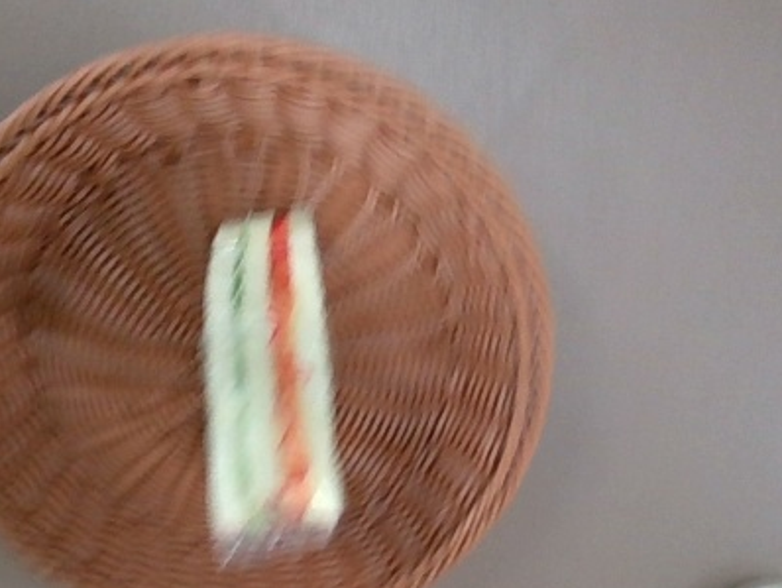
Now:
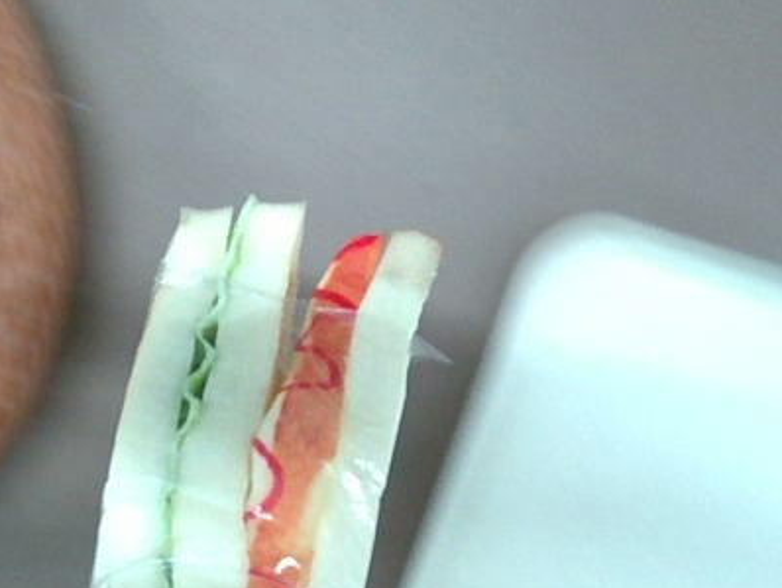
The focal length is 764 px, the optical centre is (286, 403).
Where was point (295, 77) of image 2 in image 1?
[657, 428]
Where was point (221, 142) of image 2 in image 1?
[588, 447]
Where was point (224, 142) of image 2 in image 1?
[591, 448]
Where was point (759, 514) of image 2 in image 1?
out of view
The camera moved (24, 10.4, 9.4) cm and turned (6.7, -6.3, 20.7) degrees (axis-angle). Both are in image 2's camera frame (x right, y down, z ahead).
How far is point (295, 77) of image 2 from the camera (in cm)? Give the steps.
Match in image 1: (657, 428)
Lens distortion: small
With the camera's turn undone = (657, 428) rotated by (-6.7, 6.3, -20.7) degrees = (766, 363)
Parallax in x = 766 − 295 = 471 px
Pixels from centre = 766 − 286 = 480 px
Depth = (focal length × move right − pixels from centre × move ahead) / parallax = (764 × 24 − 480 × 9.4) / 471 = (18336 − 4512) / 471 = 13824 / 471 = 29.4 cm
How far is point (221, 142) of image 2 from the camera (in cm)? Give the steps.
Match in image 1: (588, 447)
Lens distortion: small
With the camera's turn undone = (588, 447) rotated by (-6.7, 6.3, -20.7) degrees = (702, 408)
Parallax in x = 702 − 221 = 481 px
Pixels from centre = 702 − 286 = 416 px
Depth = (focal length × move right − pixels from centre × move ahead) / parallax = (764 × 24 − 416 × 9.4) / 481 = (18336 − 3910.4) / 481 = 14425.6 / 481 = 30.0 cm
